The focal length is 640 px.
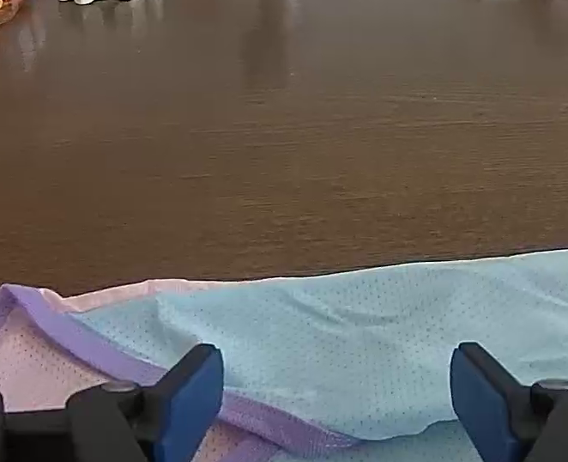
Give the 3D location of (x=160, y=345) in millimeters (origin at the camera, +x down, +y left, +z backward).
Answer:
(43, 47, -236)

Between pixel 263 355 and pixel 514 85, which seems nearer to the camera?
pixel 263 355

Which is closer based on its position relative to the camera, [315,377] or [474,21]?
[315,377]

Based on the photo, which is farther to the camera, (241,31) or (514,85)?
(241,31)

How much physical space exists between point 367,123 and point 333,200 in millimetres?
77

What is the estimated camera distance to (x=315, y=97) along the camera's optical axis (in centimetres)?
39.3

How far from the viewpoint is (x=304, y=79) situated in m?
0.413

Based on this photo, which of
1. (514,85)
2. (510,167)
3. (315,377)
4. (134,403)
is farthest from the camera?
(514,85)

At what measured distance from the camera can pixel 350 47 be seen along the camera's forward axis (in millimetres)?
452

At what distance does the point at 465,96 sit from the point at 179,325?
24.9cm

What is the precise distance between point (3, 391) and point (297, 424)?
11.0 centimetres

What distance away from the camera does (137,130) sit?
367 millimetres

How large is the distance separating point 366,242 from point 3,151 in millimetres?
223

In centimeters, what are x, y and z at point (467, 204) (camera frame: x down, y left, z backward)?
(-1.3, -9.0, -30.6)

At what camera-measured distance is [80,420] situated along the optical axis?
0.296 feet

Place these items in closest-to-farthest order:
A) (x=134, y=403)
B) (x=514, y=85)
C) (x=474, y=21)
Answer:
(x=134, y=403) < (x=514, y=85) < (x=474, y=21)

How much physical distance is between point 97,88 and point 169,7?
159 mm

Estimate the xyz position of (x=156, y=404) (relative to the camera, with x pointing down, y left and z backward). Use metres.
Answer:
(0.029, 0.021, -0.103)

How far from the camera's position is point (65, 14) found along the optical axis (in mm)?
534

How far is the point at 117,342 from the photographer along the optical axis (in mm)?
237

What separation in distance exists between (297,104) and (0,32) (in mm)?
306

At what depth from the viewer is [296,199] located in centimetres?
31.2

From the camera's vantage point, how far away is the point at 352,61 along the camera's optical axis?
1.426ft
